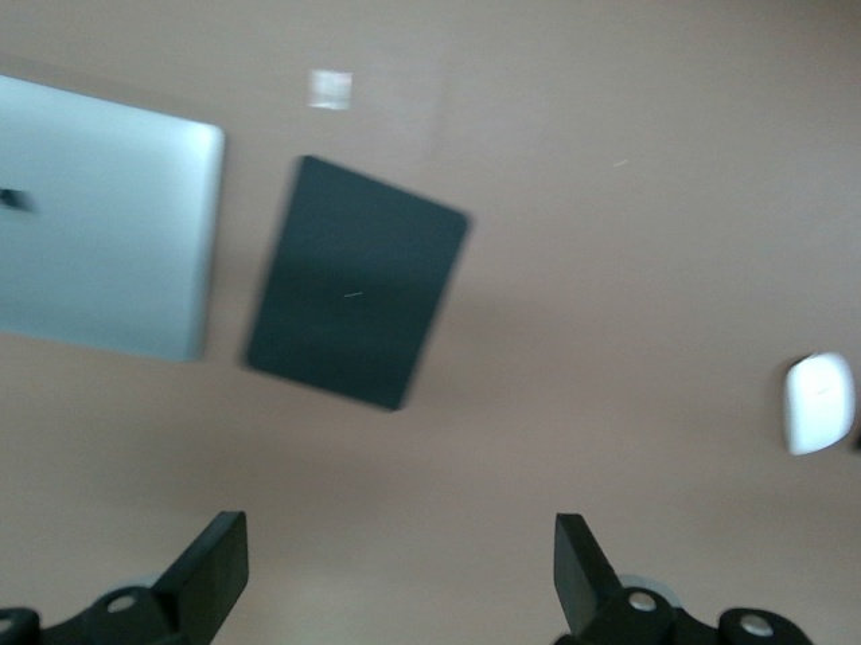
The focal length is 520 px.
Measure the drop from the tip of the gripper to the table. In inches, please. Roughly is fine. 13 in
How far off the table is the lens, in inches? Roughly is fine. 19 in
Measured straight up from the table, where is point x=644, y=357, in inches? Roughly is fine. 0 in
